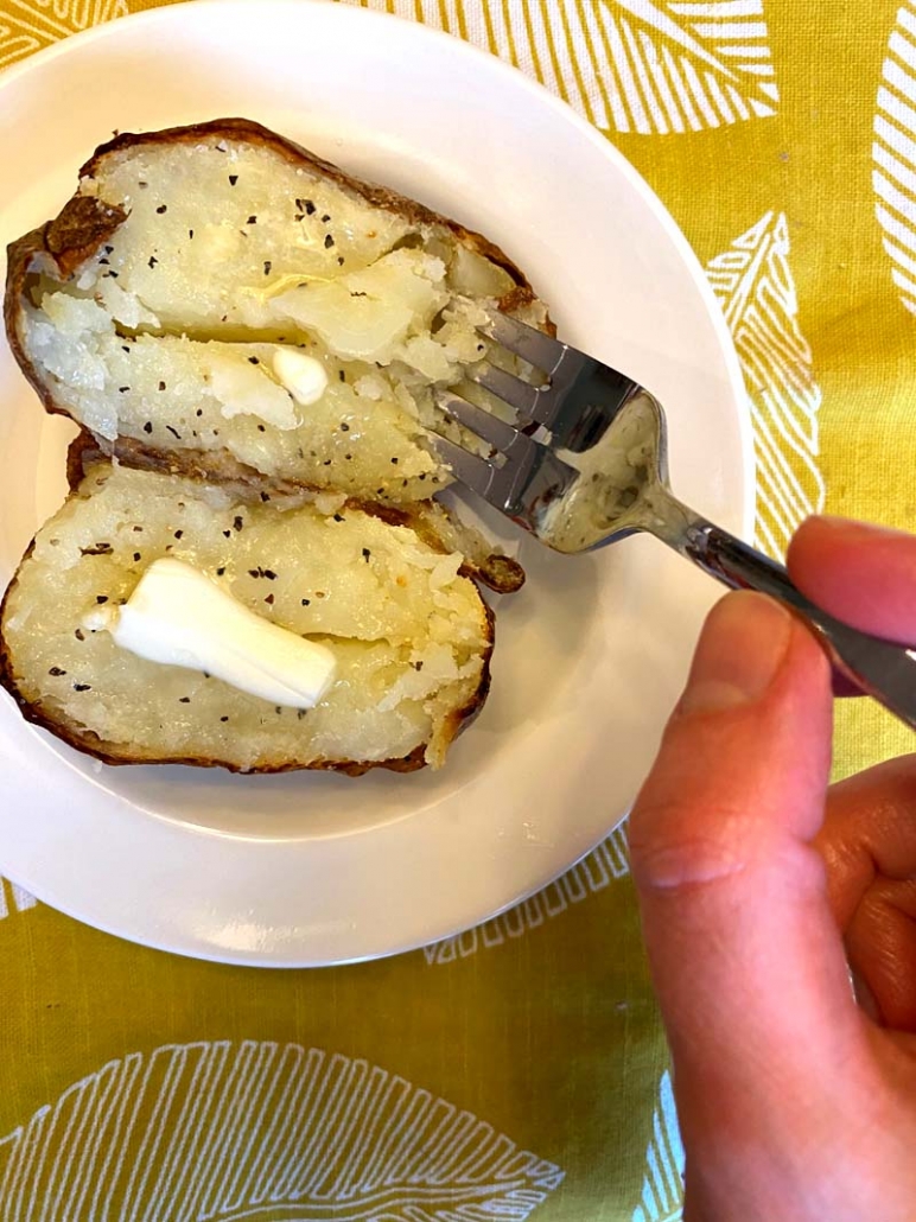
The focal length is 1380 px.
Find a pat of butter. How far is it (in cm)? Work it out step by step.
Location: (215, 637)
Edge pixels: (100, 608), (330, 683)
Span in pixels = √((330 - 100)² + (683 - 608)²) = 242 px
Actual span ≈ 4.6 cm
Distance = focal length · actual span / span in pixels = 1380 · 4.6 / 242 = 26.2 cm
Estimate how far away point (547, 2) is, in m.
0.291
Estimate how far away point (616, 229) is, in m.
0.273
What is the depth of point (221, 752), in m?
0.276
